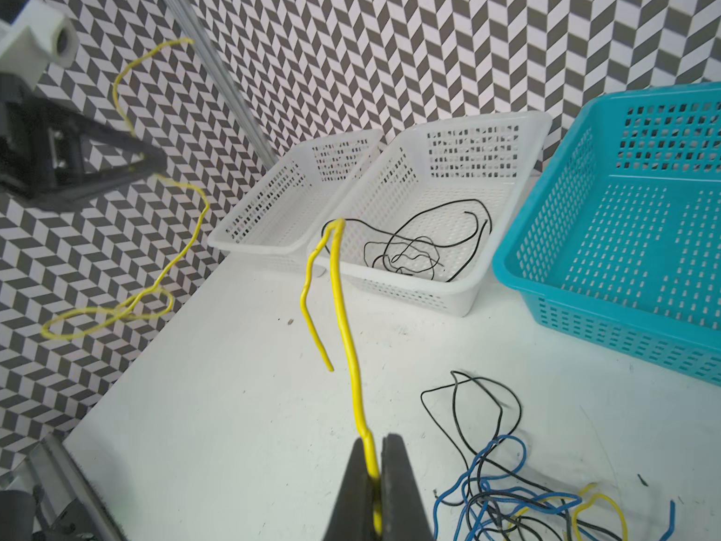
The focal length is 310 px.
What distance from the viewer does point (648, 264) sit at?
0.363 meters

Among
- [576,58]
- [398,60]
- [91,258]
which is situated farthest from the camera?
[91,258]

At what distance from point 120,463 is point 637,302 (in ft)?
2.432

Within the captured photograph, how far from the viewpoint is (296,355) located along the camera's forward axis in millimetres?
506

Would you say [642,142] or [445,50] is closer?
[642,142]

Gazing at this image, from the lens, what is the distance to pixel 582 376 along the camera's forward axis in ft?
1.045

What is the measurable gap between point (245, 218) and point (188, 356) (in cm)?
29.7

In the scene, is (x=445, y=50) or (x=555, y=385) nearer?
(x=555, y=385)

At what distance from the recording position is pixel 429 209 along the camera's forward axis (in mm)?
599

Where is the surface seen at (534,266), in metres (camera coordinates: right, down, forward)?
(0.207, -0.005, 0.371)

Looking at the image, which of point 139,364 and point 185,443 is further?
point 139,364

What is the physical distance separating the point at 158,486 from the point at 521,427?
0.479 meters

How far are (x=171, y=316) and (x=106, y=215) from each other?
0.820ft

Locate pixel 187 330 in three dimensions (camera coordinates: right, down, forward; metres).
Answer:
(-0.363, 0.121, 0.655)

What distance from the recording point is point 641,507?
0.240 metres

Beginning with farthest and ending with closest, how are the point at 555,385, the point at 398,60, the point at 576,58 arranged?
the point at 398,60
the point at 576,58
the point at 555,385

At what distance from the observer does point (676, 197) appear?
40.1 cm

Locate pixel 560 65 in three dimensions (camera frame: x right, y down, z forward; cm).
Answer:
(27.0, -26.0, 42.5)

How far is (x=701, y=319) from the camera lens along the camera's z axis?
11.90 inches

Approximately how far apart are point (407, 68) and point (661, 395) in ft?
1.752

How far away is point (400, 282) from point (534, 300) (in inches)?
5.62

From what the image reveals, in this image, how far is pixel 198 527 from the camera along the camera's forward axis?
374 mm

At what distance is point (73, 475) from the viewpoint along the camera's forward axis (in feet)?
1.613
